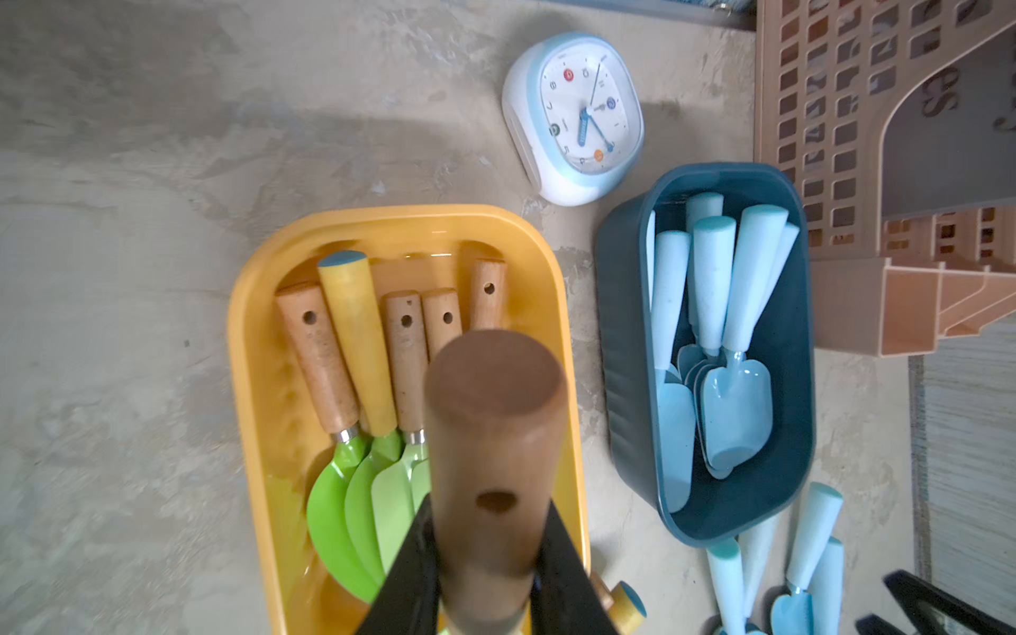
In which direction, left or right, would the handle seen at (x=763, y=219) travel across the frame if it were brought toward the middle?
Answer: left
A crop window starts centred on the image; to move it farther from the handle, should it slide right or left?
Answer: left
